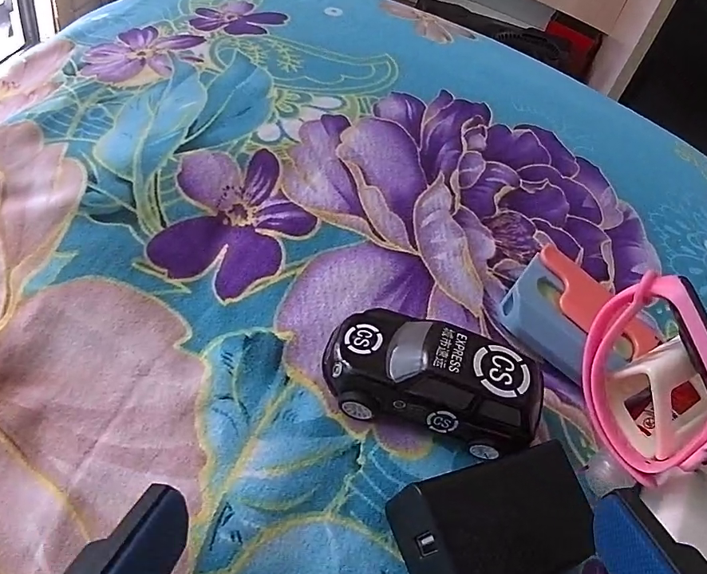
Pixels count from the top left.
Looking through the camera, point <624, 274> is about 21.6 centimetres away.
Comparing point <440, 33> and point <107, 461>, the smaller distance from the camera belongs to point <107, 461>.
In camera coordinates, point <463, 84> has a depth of 28.9 centimetres.
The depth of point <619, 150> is 27.9 centimetres.
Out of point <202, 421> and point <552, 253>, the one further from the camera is point <552, 253>.
